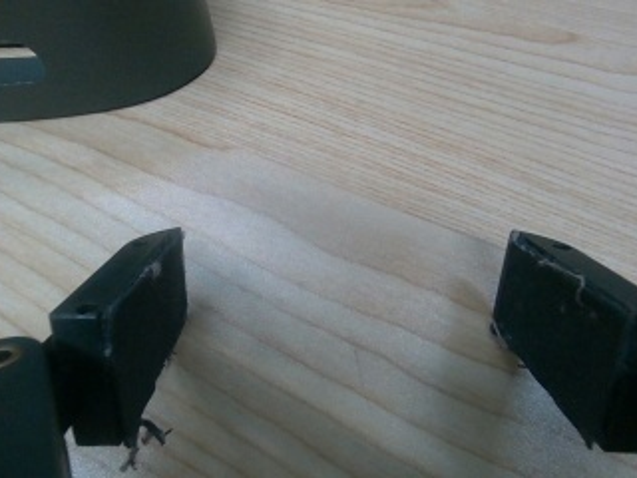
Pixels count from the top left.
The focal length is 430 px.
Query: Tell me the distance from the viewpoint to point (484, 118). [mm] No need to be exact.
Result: 167 millimetres
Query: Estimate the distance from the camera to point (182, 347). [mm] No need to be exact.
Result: 120 millimetres
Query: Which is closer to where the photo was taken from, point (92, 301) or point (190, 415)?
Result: point (92, 301)
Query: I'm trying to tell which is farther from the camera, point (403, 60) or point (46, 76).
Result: point (403, 60)
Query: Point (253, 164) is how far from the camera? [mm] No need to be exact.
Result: 154 millimetres
